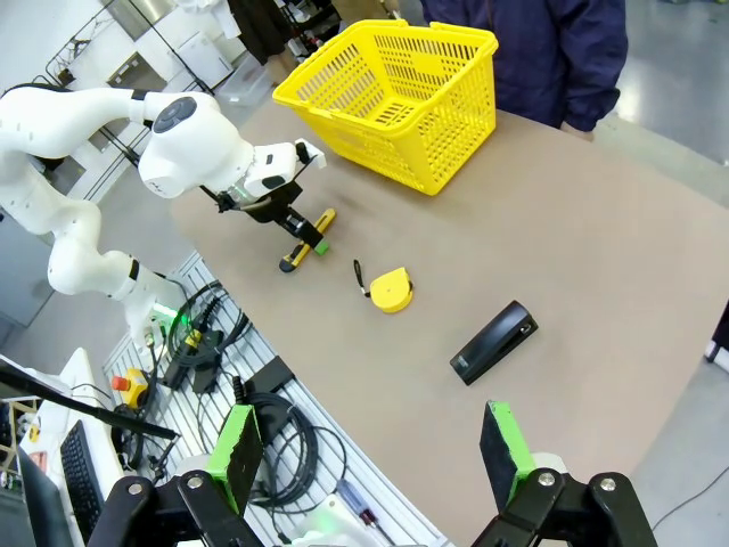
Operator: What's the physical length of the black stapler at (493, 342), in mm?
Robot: I make the black stapler at (493, 342) about 112 mm.
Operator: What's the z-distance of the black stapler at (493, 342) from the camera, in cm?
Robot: The black stapler at (493, 342) sits about 46.9 cm away.
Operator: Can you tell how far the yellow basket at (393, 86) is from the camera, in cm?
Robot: Looks like 81.4 cm.
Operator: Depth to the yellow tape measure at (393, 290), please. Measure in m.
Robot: 0.591 m, roughly.
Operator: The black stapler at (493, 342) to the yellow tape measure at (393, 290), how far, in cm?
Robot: It's about 17.5 cm.
